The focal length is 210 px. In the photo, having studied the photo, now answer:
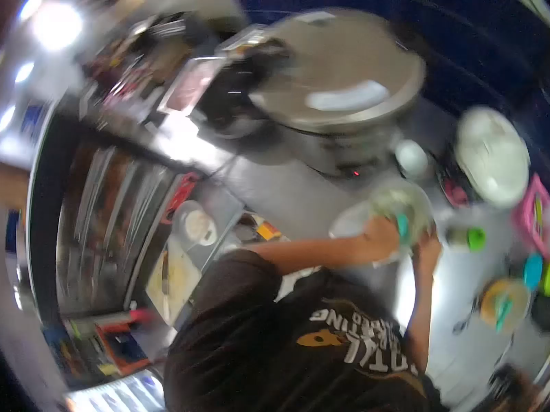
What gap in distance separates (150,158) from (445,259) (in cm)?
106.5

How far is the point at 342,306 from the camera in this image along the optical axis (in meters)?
0.328

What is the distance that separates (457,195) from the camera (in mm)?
416

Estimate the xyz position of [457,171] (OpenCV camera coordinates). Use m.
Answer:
(0.432, -0.084, 0.359)

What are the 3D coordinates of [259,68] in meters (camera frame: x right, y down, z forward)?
(-0.036, -0.275, 0.360)

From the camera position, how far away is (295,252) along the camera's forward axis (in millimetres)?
355

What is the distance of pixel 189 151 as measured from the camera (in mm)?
832

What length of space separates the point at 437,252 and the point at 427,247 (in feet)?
0.105

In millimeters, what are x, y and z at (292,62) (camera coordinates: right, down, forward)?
(29, -294, 362)

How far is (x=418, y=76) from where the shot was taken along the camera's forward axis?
267mm

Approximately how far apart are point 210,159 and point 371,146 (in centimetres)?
61.7

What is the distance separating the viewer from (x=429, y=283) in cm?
34.6

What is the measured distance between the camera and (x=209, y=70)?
0.784 meters

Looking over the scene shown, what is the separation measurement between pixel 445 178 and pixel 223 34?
1350 mm

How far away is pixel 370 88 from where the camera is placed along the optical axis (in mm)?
281

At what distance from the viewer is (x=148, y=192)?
0.709 meters
